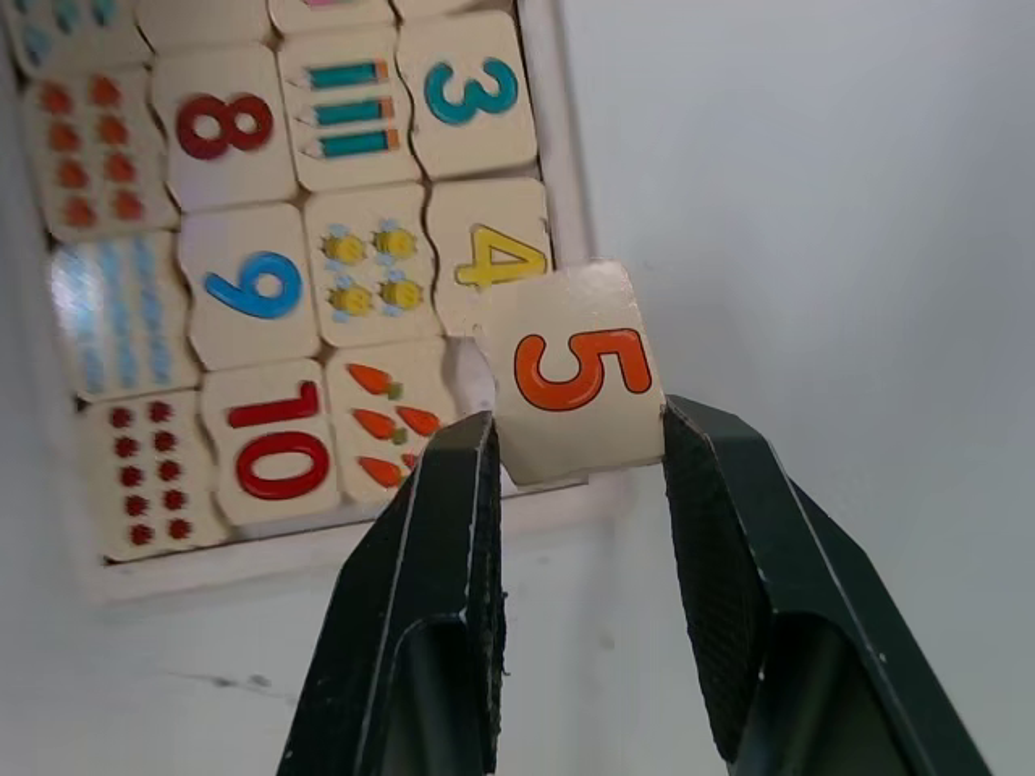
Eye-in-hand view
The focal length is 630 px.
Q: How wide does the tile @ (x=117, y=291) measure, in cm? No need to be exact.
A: Roughly 3 cm.
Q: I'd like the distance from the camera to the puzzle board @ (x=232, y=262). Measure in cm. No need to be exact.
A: 14 cm.
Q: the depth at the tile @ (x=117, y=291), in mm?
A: I'd say 139 mm.
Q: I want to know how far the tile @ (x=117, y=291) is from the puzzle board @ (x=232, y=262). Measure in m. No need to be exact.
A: Straight line: 0.03 m.
